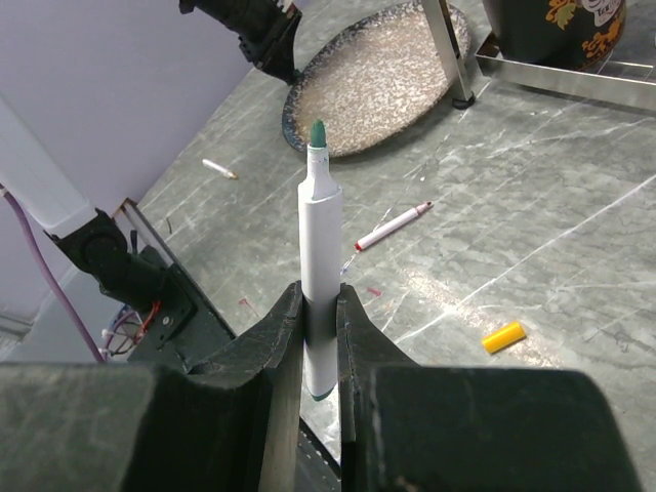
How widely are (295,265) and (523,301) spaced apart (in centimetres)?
24.1

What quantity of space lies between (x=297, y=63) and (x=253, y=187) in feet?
0.870

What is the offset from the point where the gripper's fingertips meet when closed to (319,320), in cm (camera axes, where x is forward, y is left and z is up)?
(-1.6, 0.0, -0.7)

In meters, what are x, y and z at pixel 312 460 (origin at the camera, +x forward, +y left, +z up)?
(0.332, 0.020, -0.180)

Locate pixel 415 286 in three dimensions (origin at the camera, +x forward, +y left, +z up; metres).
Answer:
(0.363, -0.072, -0.039)

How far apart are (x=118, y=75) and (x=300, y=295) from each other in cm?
72.7

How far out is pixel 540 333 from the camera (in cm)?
29.1

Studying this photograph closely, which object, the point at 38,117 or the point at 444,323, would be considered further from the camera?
the point at 38,117

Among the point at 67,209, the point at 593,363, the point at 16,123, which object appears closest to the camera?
the point at 593,363

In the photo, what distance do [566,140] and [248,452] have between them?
0.387 metres

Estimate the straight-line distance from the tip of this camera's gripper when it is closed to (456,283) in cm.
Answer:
22.4

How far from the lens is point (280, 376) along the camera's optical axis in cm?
7.9

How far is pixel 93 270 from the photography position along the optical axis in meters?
0.475

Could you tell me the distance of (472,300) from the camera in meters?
0.330

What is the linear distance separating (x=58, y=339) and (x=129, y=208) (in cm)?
25.5

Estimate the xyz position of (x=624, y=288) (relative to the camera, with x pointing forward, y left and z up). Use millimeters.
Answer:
(277, -201, -31)

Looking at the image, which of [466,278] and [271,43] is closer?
[466,278]

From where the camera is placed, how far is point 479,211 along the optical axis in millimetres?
367

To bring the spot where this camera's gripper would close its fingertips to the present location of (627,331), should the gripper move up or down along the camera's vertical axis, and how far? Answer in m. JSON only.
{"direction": "down", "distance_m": 0.040}

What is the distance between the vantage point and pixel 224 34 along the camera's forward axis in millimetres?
758

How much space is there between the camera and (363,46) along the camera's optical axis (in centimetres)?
59.1

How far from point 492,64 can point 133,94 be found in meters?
0.607

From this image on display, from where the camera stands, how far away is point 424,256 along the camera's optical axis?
1.226 feet

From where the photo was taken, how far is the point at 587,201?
1.050 feet

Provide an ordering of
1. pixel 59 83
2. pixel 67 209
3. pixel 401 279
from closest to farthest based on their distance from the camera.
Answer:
pixel 401 279, pixel 67 209, pixel 59 83

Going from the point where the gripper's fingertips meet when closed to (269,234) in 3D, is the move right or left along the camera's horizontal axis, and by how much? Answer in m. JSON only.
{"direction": "left", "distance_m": 0.079}

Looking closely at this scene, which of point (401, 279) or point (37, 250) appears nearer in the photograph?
point (401, 279)
